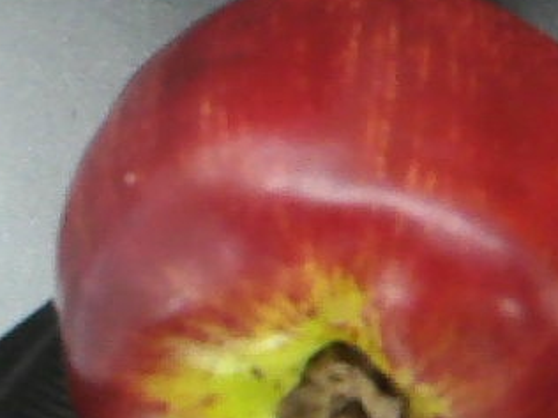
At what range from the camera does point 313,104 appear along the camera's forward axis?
8.8 centimetres

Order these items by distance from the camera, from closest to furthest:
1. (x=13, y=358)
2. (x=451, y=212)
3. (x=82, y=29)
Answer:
(x=451, y=212) < (x=13, y=358) < (x=82, y=29)

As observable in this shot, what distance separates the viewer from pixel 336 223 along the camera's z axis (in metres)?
0.084

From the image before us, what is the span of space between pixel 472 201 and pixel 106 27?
0.304 ft

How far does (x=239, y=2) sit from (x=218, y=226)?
3.4cm

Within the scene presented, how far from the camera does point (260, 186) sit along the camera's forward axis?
8.7 centimetres

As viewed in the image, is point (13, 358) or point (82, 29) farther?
point (82, 29)

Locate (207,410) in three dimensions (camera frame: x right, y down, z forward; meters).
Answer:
(-0.007, 0.021, 0.094)

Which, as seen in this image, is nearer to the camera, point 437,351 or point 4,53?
point 437,351

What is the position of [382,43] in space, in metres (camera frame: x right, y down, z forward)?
(0.011, -0.018, 0.094)

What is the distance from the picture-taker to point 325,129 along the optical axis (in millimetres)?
87

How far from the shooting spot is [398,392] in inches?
3.78

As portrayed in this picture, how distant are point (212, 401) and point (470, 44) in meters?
0.047

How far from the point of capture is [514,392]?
86mm

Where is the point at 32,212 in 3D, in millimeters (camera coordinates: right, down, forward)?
(-45, 0, 170)

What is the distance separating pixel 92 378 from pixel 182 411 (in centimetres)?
1.1

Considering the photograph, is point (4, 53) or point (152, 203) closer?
point (152, 203)

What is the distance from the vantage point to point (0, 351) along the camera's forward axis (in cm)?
10.9

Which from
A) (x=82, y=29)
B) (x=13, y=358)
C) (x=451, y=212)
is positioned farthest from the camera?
(x=82, y=29)

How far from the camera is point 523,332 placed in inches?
3.29

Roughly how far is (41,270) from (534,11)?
10.3 centimetres

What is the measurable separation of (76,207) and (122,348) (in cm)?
2.0

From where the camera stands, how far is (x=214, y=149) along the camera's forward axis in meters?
0.089
